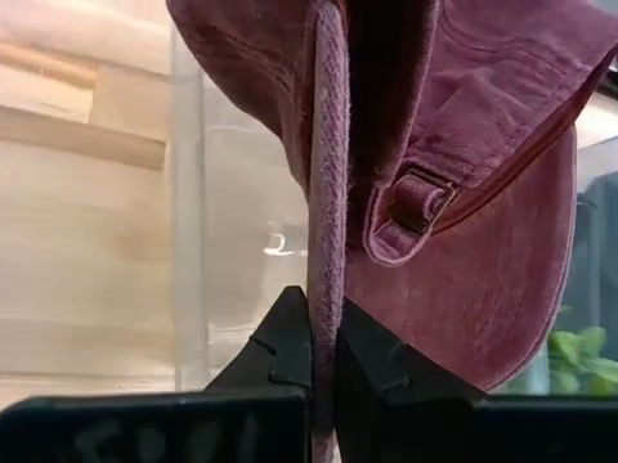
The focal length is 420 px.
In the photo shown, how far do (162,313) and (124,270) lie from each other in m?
0.039

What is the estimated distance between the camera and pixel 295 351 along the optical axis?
0.071m

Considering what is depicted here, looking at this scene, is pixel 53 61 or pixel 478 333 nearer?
pixel 478 333

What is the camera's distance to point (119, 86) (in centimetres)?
28.3

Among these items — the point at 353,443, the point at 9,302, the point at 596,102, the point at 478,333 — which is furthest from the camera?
the point at 596,102

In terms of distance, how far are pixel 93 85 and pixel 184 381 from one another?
8.42 inches

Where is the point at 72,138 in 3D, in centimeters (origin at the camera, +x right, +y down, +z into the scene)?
(-15.7, -6.2, 26.6)

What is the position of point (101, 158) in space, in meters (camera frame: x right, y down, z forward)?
(-0.141, -0.049, 0.273)

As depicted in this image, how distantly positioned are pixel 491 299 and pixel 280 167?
0.678ft

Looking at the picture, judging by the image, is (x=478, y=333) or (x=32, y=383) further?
(x=32, y=383)

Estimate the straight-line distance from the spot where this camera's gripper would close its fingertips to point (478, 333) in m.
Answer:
0.094

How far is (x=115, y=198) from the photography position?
10.86 inches

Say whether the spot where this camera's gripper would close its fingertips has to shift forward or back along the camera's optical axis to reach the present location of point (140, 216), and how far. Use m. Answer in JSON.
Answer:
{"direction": "forward", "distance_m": 0.173}

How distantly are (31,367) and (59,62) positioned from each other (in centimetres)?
19.7

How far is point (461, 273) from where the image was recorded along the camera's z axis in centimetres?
17.5

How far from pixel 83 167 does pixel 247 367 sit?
255 mm

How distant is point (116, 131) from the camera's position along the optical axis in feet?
0.919

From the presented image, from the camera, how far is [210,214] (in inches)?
12.11

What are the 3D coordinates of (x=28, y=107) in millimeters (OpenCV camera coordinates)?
(-179, -80, 254)

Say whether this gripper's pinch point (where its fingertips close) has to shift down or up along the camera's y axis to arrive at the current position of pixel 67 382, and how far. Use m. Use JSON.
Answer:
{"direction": "down", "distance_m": 0.075}

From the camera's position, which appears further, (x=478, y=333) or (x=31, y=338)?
(x=31, y=338)

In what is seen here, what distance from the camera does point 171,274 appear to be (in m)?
0.289

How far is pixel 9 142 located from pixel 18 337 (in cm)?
12.1

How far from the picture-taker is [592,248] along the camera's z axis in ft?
1.038

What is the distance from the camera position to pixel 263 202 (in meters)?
0.329

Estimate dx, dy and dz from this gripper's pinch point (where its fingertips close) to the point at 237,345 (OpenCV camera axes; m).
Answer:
(-0.056, 0.065, 0.197)

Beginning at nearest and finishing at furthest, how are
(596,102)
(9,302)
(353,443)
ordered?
(353,443), (9,302), (596,102)
